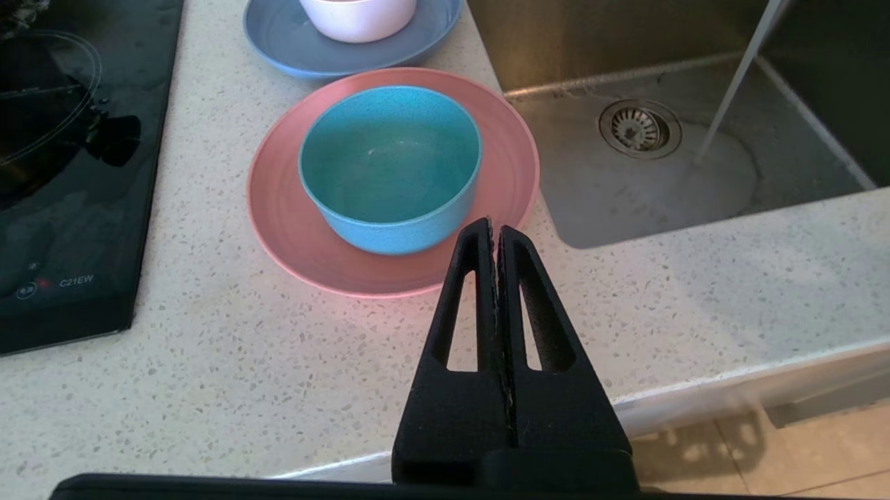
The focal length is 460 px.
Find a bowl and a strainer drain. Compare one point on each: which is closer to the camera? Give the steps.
Bowl: at (391, 150), depth ≈ 31.8 cm
Strainer drain: at (637, 123), depth ≈ 64.4 cm
Compare the depths: 31.8 < 64.4
Closer to the camera: bowl
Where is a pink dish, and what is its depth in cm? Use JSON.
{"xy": [357, 273], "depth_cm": 27.0}
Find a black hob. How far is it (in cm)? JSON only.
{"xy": [87, 63], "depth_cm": 40.9}
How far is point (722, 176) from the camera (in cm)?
58.8
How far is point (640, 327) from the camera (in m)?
0.278
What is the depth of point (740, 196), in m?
0.572
